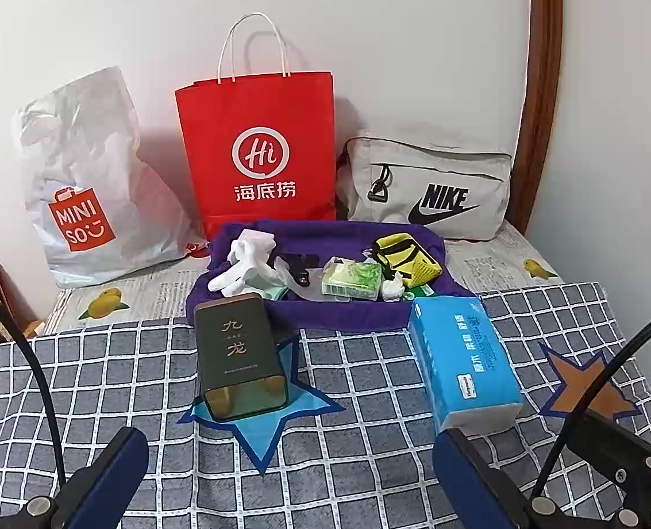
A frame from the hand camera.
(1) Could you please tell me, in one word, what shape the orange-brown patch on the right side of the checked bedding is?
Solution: Star
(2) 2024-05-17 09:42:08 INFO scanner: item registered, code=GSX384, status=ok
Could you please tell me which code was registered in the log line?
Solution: The code is GSX384.
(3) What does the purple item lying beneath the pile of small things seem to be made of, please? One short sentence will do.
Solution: It seems to be made of soft fabric.
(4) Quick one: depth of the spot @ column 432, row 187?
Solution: About 58.1 cm from the camera.
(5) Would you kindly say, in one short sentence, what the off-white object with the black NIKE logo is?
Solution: It is a Nike bag.
